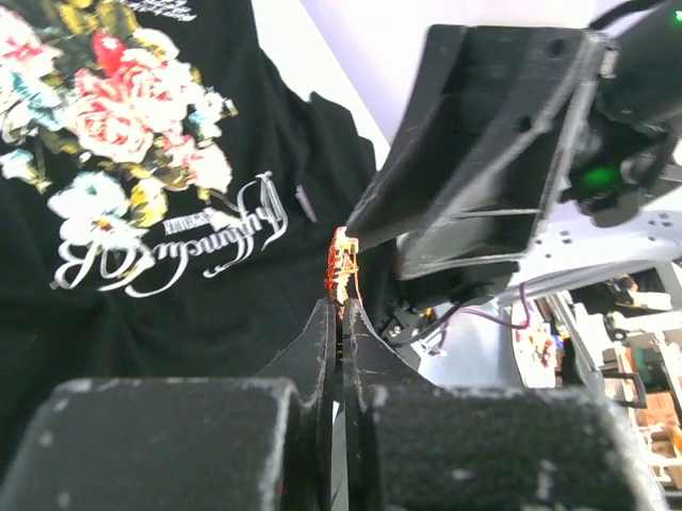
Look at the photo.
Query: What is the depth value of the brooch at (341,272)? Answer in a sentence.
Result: From where the picture was taken, the brooch at (341,272) is about 13.7 centimetres away.
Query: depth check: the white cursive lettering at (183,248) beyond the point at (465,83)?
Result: yes
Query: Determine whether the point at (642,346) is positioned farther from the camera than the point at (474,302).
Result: yes
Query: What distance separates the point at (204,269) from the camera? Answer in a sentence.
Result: From where the picture was taken, the point at (204,269) is about 33.1 centimetres away.
